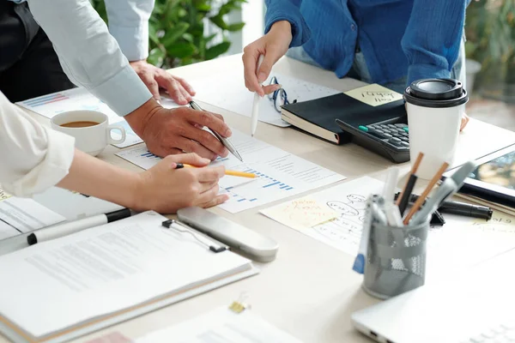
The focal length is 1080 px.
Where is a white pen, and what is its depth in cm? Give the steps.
Pixel: (75, 226)
Edges: (27, 239), (130, 211)
Span in the image = √((130 − 27)² + (239 − 211)²) = 107 px
Real span ≈ 13.2 cm
Depth = focal length × real span ÷ span in the image = 1080 × 13.2 ÷ 107 = 133.2 cm
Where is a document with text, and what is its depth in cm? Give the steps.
Pixel: (257, 163)
Edges: (117, 154), (343, 178)
Span in the image = √((343 − 117)² + (178 − 154)²) = 227 px
Real span ≈ 32.4 cm
Depth = focal length × real span ÷ span in the image = 1080 × 32.4 ÷ 227 = 154.1 cm
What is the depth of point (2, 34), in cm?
192.3
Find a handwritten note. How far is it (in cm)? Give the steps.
Pixel: (343, 211)
Edges: (304, 233), (382, 189)
Span in the image = √((382 − 304)² + (233 − 189)²) = 90 px
Real span ≈ 11.8 cm
Depth = focal length × real span ÷ span in the image = 1080 × 11.8 ÷ 90 = 141.6 cm
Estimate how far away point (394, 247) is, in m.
1.21
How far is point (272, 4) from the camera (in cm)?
189.3
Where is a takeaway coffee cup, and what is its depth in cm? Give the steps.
Pixel: (434, 122)
Edges: (428, 179), (439, 79)
Span in the image = √((439 − 428)² + (179 − 79)²) = 101 px
Real span ≈ 13.8 cm
Depth = focal length × real span ÷ span in the image = 1080 × 13.8 ÷ 101 = 147.6 cm
